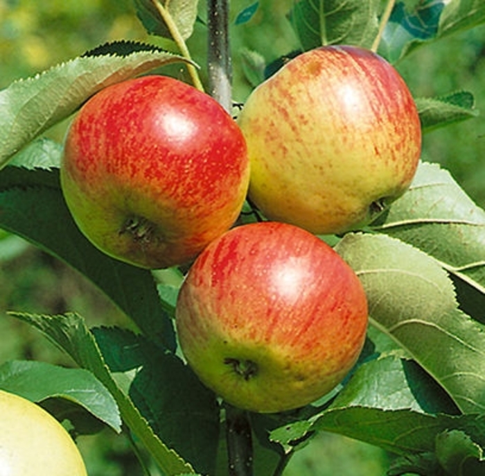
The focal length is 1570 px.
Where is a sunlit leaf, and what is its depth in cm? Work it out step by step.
Location: (445, 109)
Opposite edges: (419, 116), (474, 103)
Size in pixels = √((474 - 419)² + (116 - 103)²) = 57 px
True size ≈ 2.4 cm
Distance = focal length × true size / size in pixels = 1570 × 2.4 / 57 = 66.1 cm
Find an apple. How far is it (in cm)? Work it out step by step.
Location: (153, 171)
Opposite edges: (129, 80), (178, 263)
Size in pixels = √((178 - 129)² + (263 - 80)²) = 189 px
True size ≈ 7.0 cm
Distance = focal length × true size / size in pixels = 1570 × 7.0 / 189 = 58.1 cm
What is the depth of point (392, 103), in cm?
60.0
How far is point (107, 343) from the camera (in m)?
0.614
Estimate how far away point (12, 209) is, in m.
0.626
